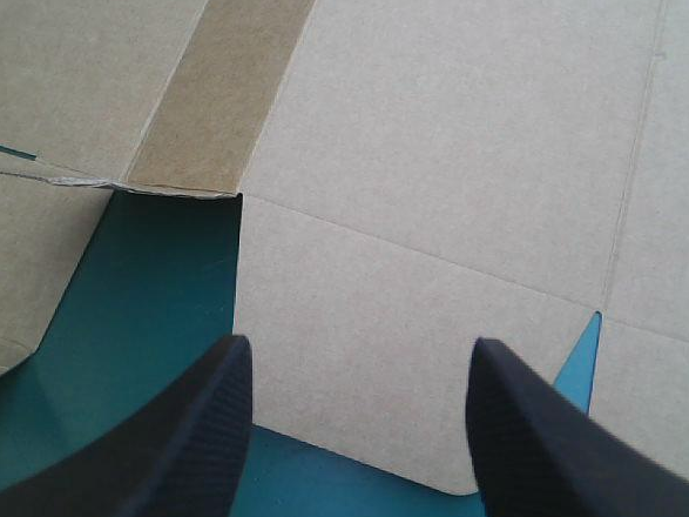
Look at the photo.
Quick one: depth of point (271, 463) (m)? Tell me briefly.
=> Looks like 0.278 m.
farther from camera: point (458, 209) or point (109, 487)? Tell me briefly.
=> Point (458, 209), by depth.
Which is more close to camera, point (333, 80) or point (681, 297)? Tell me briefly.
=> I'd say point (681, 297).
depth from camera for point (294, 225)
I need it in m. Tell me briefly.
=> Approximately 0.298 m.
